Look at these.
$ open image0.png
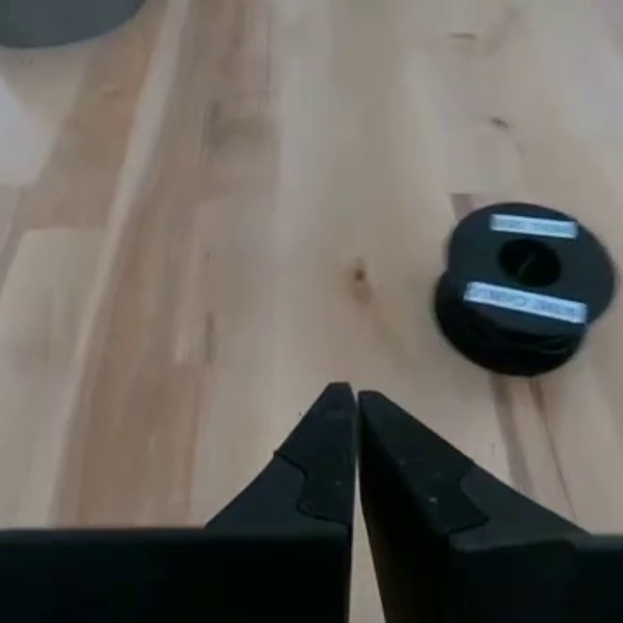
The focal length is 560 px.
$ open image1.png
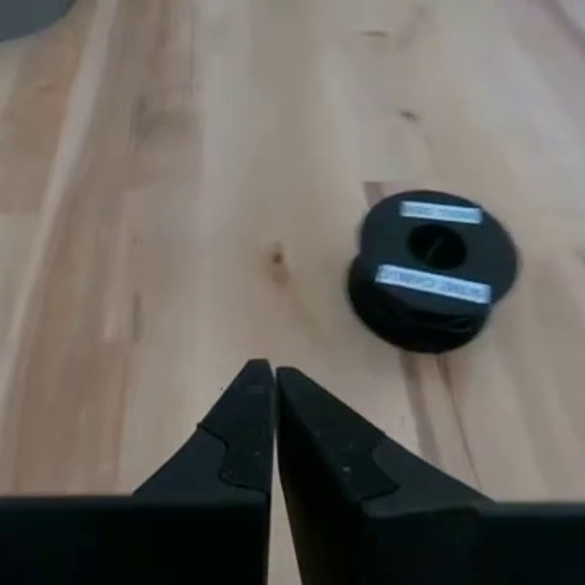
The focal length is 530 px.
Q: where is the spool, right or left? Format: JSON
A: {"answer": "right"}
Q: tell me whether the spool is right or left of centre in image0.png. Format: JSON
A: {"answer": "right"}
